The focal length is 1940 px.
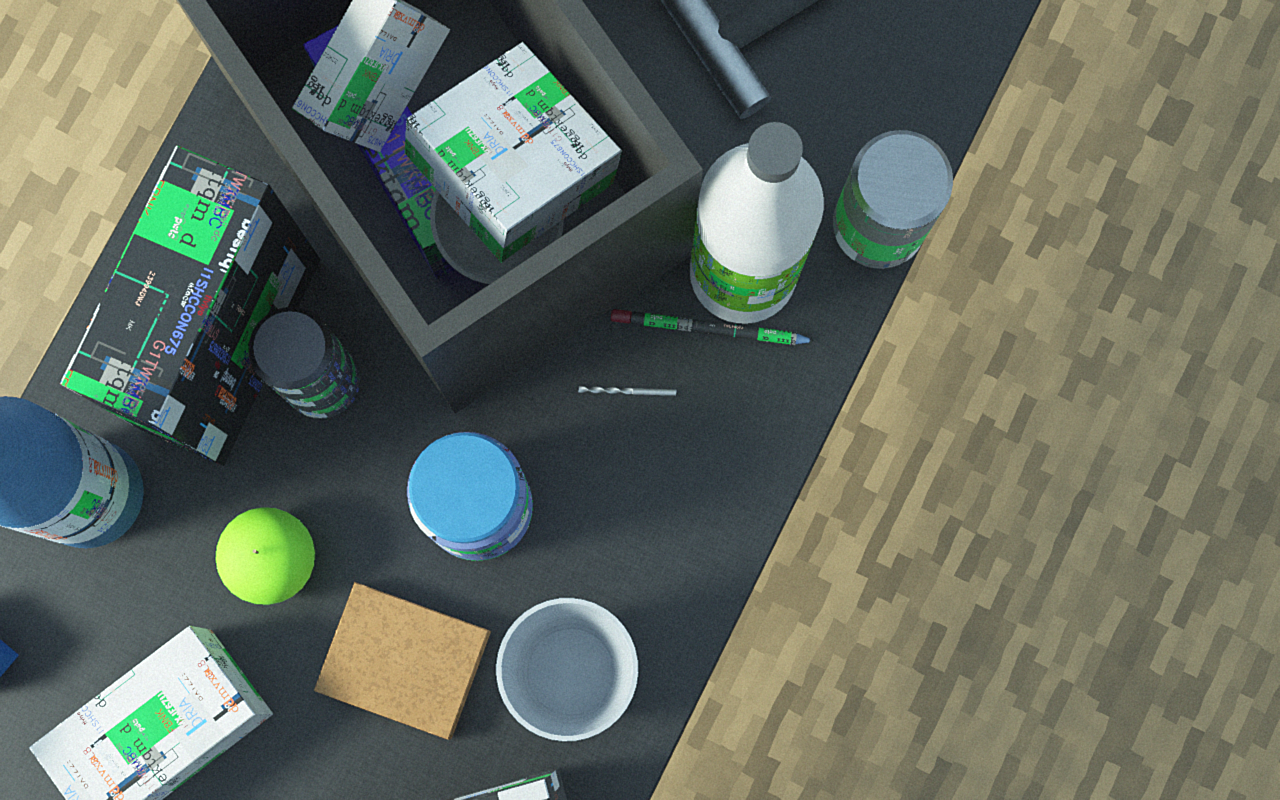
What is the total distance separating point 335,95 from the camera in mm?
1215

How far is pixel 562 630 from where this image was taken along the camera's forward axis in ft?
4.33

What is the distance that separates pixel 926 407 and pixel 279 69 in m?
1.03

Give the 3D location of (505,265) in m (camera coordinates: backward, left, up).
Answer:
(-1.266, 0.088, 0.088)

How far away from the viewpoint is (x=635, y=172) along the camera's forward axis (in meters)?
1.28

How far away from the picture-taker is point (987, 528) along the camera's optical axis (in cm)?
217.3

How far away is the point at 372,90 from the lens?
1235mm

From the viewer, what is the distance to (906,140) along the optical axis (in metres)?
1.25

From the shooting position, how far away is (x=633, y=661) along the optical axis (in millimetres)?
1235

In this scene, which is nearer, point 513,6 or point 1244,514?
point 513,6

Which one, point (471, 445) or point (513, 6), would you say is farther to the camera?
point (513, 6)

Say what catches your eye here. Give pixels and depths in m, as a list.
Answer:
- cup [567,669]: 1.315 m
- bottle [755,226]: 1.144 m

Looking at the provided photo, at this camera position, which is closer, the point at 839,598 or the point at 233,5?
the point at 233,5

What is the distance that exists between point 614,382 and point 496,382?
8.2 cm

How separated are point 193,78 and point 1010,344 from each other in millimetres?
992

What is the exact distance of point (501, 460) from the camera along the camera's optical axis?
1218 mm

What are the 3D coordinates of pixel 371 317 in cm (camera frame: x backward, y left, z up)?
(-135.7, 18.8, 5.8)

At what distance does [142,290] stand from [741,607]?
45.4 cm
